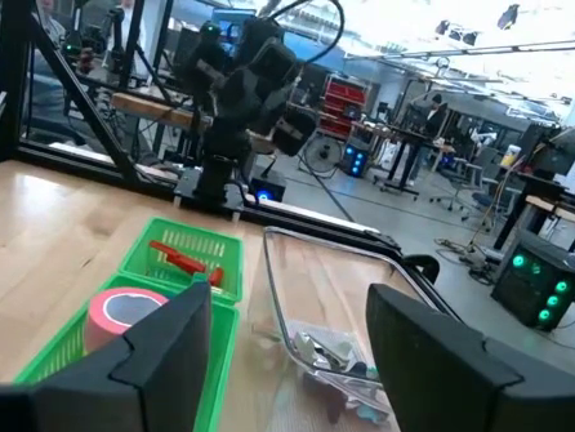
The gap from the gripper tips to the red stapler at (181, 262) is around fifteen inches.
